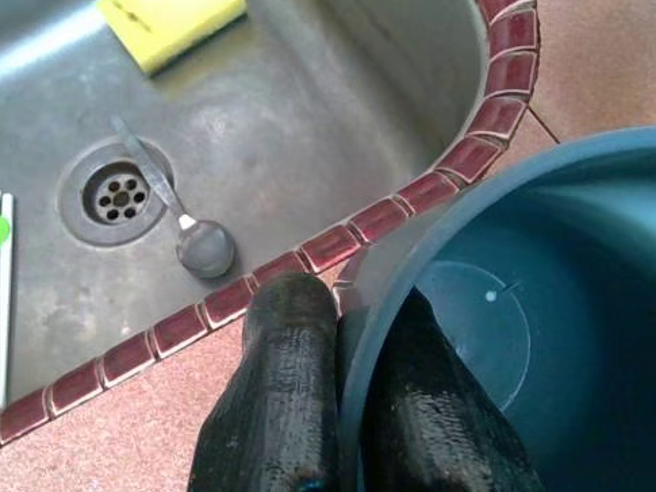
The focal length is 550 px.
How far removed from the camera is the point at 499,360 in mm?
124

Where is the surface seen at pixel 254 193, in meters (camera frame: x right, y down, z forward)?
(-0.051, -0.036, 0.375)

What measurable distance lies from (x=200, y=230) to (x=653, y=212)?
30.8cm

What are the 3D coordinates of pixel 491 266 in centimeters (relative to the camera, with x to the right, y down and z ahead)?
(3.6, 0.5, 12.2)

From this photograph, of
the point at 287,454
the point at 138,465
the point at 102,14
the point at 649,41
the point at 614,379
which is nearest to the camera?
the point at 287,454

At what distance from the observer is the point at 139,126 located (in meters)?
0.397

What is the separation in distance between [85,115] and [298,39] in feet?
0.557

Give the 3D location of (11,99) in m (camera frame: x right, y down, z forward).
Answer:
(-0.245, -0.114, 0.405)

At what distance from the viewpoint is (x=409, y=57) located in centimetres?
32.3

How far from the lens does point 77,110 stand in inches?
15.87

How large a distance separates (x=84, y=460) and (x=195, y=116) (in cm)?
28.4

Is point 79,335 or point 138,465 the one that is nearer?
point 138,465

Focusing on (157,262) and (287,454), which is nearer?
(287,454)

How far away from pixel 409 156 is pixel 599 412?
271 millimetres

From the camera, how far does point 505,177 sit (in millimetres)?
58

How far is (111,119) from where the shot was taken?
39.9 centimetres

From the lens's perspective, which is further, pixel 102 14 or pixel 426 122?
pixel 102 14

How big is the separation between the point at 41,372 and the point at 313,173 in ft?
0.736

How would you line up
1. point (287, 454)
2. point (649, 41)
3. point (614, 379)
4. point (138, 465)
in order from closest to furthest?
point (287, 454), point (614, 379), point (138, 465), point (649, 41)

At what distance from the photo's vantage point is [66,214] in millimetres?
379

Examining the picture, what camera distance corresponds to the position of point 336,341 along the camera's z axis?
0.214 ft

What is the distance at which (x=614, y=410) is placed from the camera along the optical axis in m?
0.105
